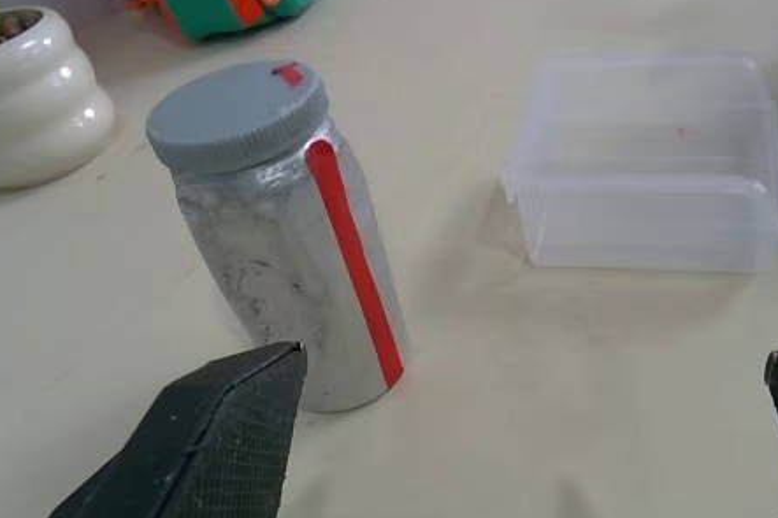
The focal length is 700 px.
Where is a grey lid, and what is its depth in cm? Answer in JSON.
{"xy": [241, 115], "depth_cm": 17.4}
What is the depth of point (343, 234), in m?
0.193
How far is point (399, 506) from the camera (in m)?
0.212
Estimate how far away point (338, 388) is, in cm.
23.1
